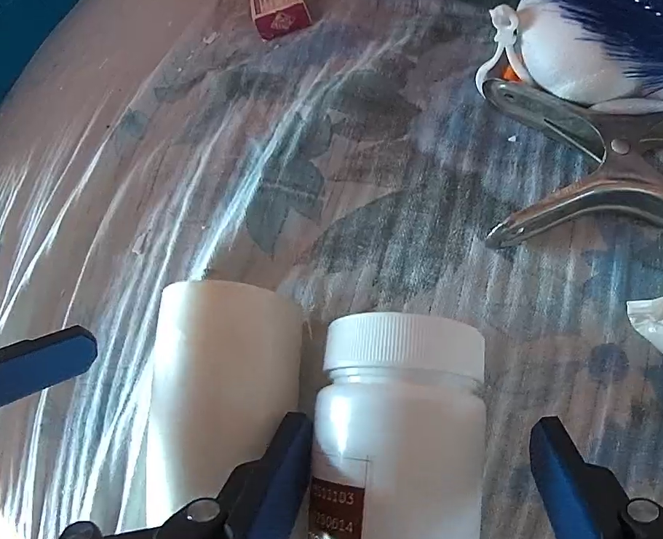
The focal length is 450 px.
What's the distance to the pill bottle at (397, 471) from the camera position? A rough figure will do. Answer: About 9 cm.
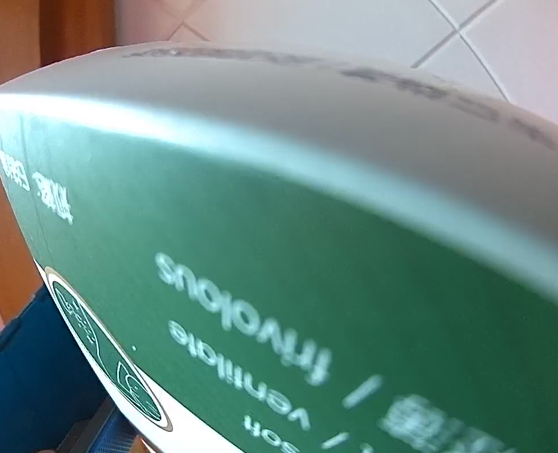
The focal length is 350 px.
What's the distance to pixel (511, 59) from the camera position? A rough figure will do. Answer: About 63 cm.
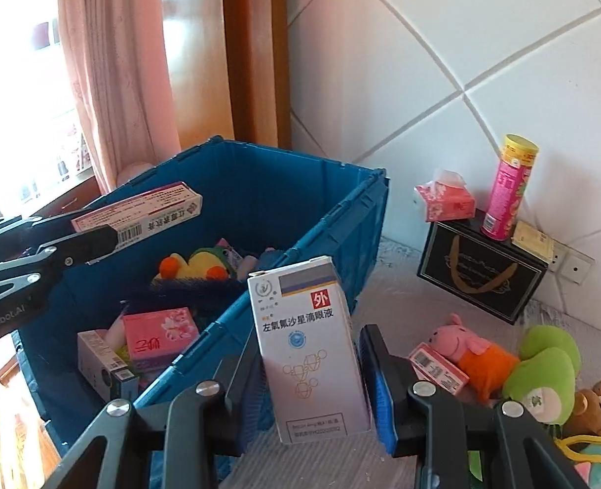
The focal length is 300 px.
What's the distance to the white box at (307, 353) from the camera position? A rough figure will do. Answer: About 9 cm.
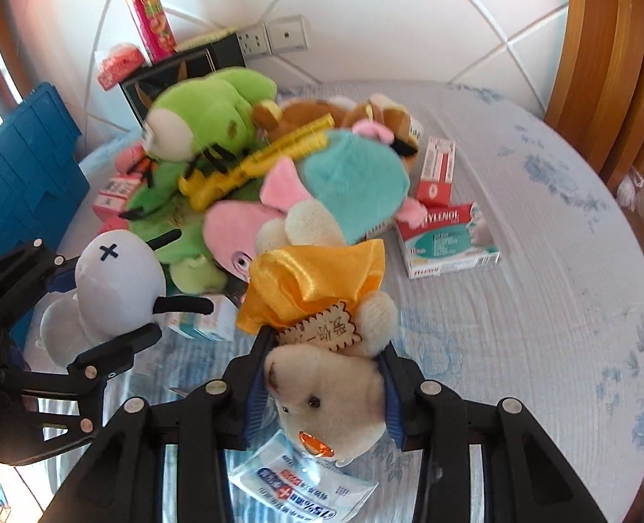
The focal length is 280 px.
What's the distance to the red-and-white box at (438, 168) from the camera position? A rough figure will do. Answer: About 33 cm.
